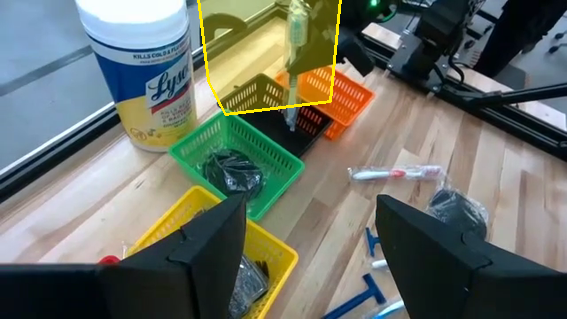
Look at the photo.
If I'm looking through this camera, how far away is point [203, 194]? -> The camera is 14.0 in from point [203, 194].
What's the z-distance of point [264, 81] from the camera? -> Close to 20.1 in.
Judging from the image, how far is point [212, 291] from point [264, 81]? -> Around 18.7 in, point to point.
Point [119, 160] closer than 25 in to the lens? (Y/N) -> Y
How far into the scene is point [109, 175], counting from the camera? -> Close to 15.9 in.
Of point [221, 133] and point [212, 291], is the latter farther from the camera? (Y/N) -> N
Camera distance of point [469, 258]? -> About 2.4 in from the camera.
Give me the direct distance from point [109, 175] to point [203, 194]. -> About 6.2 in apart.
